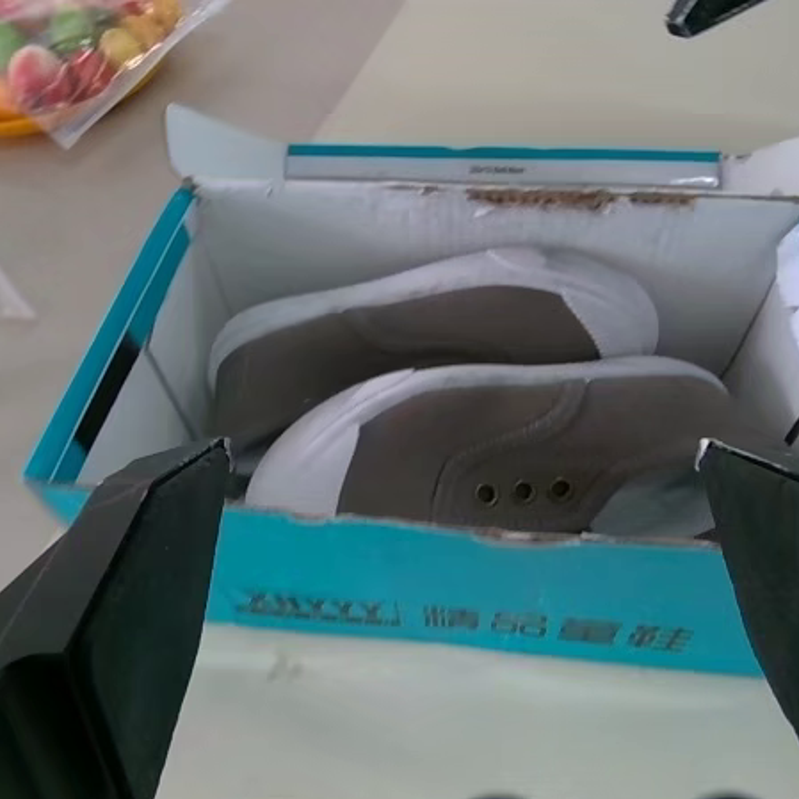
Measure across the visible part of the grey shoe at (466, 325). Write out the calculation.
Physical size ≈ 14.5 cm
Opposite edges: (215, 386), (637, 285)
Size in the image = √((637 - 215)² + (386 - 285)²) = 434 px
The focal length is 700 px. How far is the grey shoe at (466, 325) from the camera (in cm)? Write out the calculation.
Distance from the camera = focal length × physical size / size in the image = 700 × 14.5 / 434 = 23.4 cm
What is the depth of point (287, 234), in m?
0.246
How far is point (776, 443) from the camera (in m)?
0.207
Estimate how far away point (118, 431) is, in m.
0.204
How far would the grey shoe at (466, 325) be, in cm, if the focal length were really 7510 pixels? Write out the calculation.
Distance from the camera = focal length × physical size / size in the image = 7510 × 14.5 / 434 = 250.9 cm
